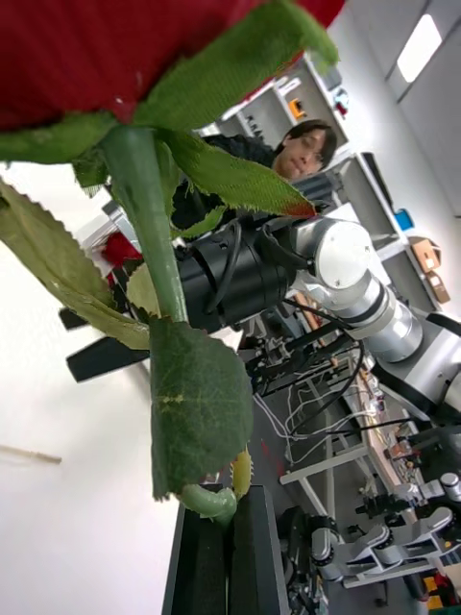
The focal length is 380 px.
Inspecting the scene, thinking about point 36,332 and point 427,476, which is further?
point 427,476

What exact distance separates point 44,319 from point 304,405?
149.93 inches

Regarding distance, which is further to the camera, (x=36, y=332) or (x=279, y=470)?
(x=279, y=470)

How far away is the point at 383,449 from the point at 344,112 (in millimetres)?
4479

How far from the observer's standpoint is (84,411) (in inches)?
21.01

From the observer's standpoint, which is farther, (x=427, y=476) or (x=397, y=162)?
(x=397, y=162)

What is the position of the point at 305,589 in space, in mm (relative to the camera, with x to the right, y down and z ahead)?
(411, 1500, 1981)

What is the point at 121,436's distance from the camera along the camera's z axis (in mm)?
574

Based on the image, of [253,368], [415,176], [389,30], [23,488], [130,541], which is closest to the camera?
[23,488]

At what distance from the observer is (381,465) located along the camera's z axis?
8.211 ft

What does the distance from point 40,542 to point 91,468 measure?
0.109 m

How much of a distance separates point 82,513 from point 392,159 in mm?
5859

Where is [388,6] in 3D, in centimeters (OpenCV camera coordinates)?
(187.1, -353.5, 436.1)

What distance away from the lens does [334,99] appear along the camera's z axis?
5116 mm

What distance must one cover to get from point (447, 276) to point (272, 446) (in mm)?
3969

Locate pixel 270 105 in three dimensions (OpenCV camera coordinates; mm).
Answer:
(565, -2744, 5061)

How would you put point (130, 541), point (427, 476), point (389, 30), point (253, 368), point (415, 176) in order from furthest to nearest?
point (415, 176)
point (389, 30)
point (427, 476)
point (253, 368)
point (130, 541)

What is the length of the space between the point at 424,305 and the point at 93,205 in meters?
5.518

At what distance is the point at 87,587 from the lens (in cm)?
41.8

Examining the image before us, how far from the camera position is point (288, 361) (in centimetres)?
112.5

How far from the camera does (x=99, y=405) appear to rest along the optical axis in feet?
1.857

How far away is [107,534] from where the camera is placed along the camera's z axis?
1.544 ft

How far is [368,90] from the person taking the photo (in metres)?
5.147
